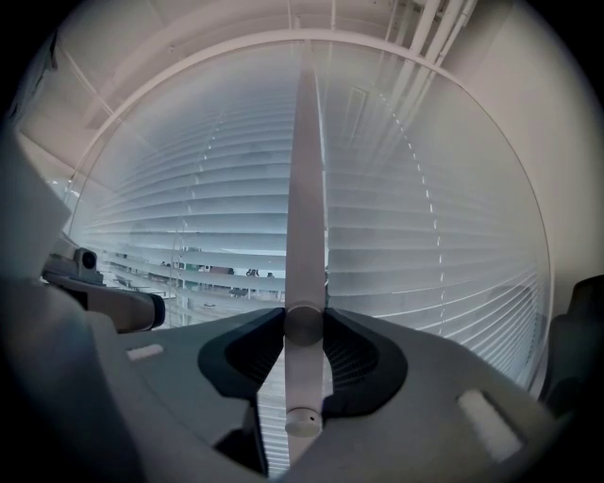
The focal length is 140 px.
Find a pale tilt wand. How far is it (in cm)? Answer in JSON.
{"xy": [304, 236], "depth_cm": 10.8}
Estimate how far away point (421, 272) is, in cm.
14.3
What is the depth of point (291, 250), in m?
0.107
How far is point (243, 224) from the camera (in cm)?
16.6
